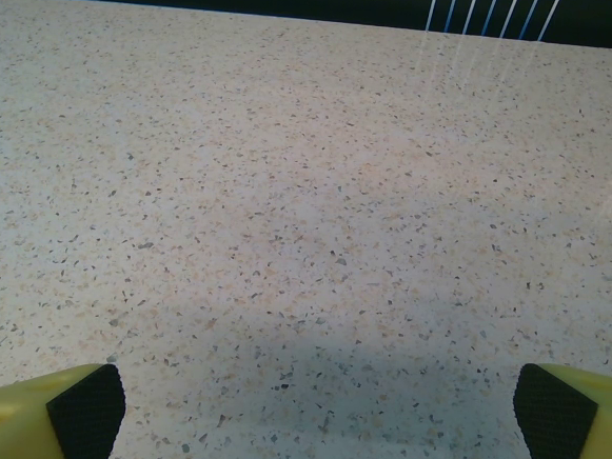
The spot at (461, 112) and the spot at (450, 58): which is further from the camera? Use a full sentence. Comparing the spot at (450, 58) and the spot at (461, 112), the more distant object is the spot at (450, 58).
The spot at (532, 97) and the spot at (448, 166): which is further from the camera? Use a full sentence. Comparing the spot at (448, 166) and the spot at (532, 97), the more distant object is the spot at (532, 97).
The spot at (281, 164) and the spot at (170, 74): which is further from the camera? Use a full sentence. Comparing the spot at (170, 74) and the spot at (281, 164), the more distant object is the spot at (170, 74).
Work out how far the spot at (213, 185) is from the camera's viewpoint. (Unit: centimeters) Use a full sentence. The spot at (213, 185) appears at a camera distance of 24 centimeters.
